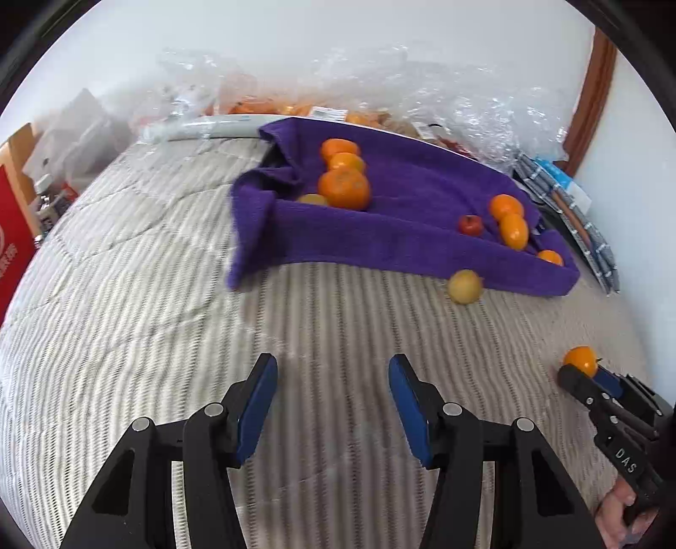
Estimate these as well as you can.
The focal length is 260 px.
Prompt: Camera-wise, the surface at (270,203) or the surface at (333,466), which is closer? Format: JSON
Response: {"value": "surface at (333,466)"}

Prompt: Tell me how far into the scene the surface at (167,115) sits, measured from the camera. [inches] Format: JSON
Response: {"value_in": 8.3}

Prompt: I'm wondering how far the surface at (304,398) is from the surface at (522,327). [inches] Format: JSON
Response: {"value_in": 6.9}

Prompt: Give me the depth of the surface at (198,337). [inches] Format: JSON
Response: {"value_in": 4.9}

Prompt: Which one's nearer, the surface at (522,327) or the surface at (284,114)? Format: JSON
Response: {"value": "surface at (522,327)"}

